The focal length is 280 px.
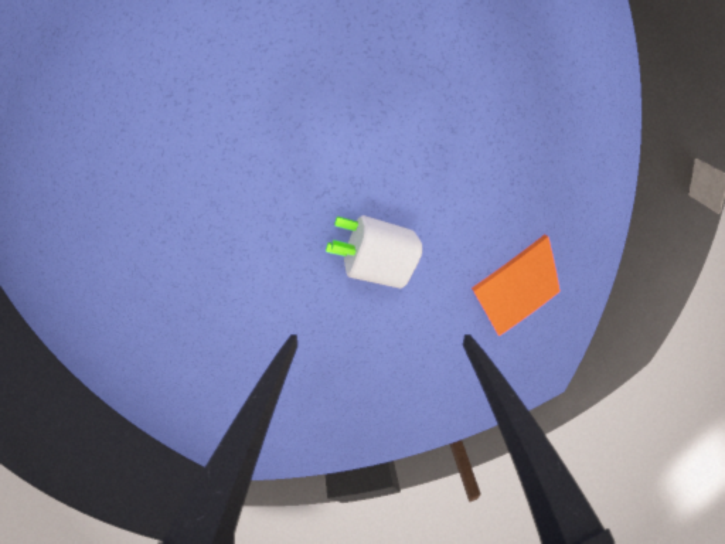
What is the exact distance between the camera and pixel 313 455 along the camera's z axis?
0.460 metres

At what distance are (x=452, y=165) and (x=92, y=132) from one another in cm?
28.8

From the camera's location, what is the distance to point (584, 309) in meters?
0.334

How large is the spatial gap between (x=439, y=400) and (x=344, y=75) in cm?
42.2

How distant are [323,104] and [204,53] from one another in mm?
92

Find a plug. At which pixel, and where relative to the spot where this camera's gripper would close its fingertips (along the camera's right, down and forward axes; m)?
(378, 251), offset (0.001, -0.047, 0.051)

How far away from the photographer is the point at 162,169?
16.1 cm

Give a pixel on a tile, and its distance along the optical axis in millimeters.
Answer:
(518, 286), 269 millimeters

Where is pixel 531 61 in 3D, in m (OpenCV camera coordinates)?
(0.133, -0.165, 0.149)

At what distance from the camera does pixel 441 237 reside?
229 millimetres

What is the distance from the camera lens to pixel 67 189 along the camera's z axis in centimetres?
14.2

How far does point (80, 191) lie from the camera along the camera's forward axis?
148 millimetres

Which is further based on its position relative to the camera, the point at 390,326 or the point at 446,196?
the point at 390,326

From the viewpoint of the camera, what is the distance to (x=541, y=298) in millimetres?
287

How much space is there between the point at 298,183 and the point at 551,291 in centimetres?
30.0

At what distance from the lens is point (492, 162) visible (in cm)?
19.6

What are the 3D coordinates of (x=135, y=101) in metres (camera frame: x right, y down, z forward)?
(-0.162, -0.121, 0.127)

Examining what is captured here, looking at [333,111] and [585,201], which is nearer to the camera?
[333,111]

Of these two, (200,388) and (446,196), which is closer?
(446,196)
